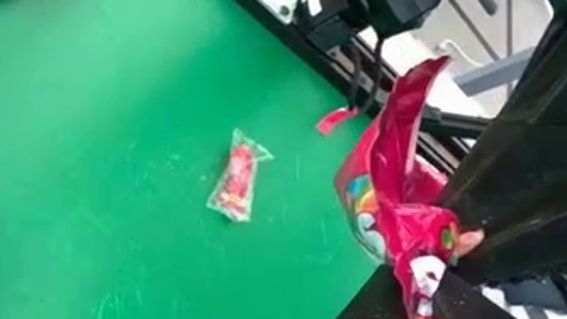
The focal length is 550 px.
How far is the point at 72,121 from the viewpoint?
1.254 ft

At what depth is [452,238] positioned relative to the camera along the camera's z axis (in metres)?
0.11

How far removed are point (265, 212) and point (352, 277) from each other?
117 millimetres

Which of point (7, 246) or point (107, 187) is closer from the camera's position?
point (7, 246)

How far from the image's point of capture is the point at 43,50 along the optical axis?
384 millimetres

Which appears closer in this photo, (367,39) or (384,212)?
(384,212)

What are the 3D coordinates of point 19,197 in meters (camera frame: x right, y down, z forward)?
(-0.152, 0.023, 0.346)

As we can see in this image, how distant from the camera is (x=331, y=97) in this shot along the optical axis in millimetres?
584

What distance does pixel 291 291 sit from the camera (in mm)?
466

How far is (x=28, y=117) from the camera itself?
365 mm

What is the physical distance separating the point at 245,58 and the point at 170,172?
0.470ft

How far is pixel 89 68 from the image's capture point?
403mm

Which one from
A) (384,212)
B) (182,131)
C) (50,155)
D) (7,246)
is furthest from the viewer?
(182,131)

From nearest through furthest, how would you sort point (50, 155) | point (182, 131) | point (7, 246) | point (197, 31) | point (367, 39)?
point (7, 246)
point (50, 155)
point (182, 131)
point (197, 31)
point (367, 39)

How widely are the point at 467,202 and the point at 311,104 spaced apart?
45.4cm

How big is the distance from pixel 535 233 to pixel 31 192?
0.32 metres

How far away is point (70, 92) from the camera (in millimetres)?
388

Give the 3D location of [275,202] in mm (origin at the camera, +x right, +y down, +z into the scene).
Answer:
(-5, 38, 485)

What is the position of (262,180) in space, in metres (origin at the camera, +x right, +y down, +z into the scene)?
(-0.016, 0.019, 0.482)

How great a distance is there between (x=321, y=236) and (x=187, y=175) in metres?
0.15

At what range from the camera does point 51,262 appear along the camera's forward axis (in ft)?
1.14

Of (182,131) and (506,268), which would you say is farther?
(182,131)

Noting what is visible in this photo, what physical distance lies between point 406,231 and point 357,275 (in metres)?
0.44
